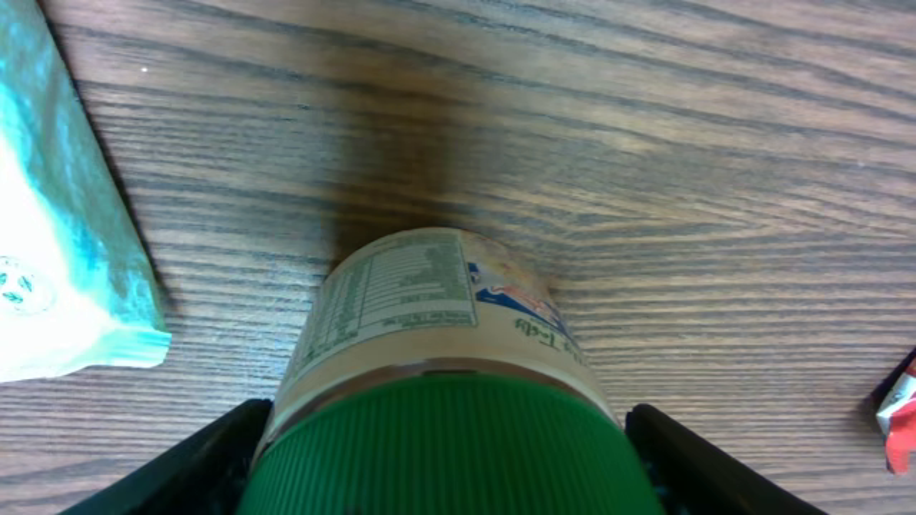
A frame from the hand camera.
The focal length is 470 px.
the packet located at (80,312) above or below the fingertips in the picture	above
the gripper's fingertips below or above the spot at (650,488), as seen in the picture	above
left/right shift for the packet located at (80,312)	8.4 cm to the left
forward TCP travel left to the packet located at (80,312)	1.6 cm
